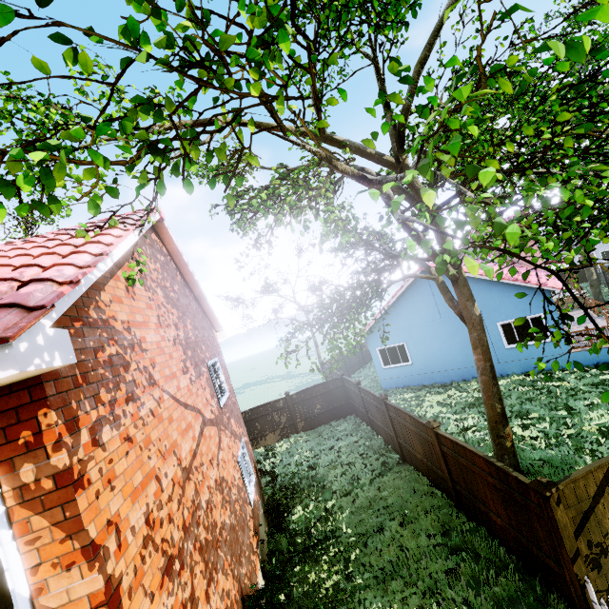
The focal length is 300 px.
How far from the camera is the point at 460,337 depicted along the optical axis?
669 inches

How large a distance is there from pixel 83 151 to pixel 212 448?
8.29 m

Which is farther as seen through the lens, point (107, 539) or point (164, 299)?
point (164, 299)

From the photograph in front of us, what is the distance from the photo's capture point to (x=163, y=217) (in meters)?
7.63

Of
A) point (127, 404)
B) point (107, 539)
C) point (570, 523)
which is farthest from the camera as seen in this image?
point (570, 523)

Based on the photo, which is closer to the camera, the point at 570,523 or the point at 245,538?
the point at 570,523

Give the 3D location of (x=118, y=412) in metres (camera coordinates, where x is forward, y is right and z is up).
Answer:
(3.54, -2.16, -1.25)

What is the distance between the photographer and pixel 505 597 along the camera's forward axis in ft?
18.8

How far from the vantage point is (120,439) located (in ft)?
11.2

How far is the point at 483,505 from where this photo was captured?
272 inches

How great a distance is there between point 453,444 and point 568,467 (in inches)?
152

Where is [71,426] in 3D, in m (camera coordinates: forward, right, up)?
(2.72, -2.08, -1.09)

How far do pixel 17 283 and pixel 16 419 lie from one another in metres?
1.45

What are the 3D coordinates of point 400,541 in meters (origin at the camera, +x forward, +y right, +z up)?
(7.52, 2.36, -5.87)

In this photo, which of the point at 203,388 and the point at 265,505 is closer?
the point at 203,388

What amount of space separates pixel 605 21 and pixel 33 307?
371 cm

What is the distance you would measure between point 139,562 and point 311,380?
29.0m

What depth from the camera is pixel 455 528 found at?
293 inches

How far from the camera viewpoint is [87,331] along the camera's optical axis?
3.42 m

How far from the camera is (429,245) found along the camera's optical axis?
81.9 inches

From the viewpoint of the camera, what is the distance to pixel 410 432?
9.91 meters

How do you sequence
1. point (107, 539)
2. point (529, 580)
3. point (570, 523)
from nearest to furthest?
point (107, 539)
point (570, 523)
point (529, 580)

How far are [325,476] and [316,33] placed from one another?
13.6 metres
